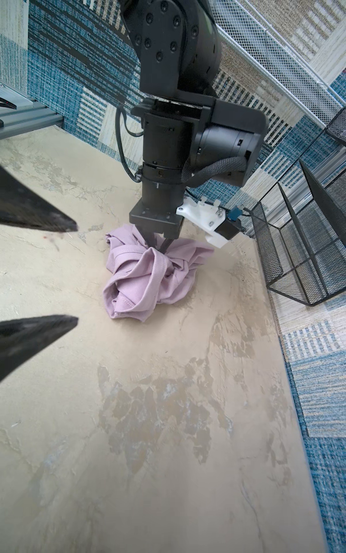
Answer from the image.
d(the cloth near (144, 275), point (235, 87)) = 0.568 meters
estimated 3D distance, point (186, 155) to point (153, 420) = 0.326 meters
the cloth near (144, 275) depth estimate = 0.295 meters
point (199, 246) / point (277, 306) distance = 0.304 meters
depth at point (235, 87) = 0.508 meters
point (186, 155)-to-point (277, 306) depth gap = 0.315 meters
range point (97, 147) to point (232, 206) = 0.485 meters
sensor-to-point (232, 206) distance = 0.742 meters
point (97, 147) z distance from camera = 0.651 meters
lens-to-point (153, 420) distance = 0.247 meters
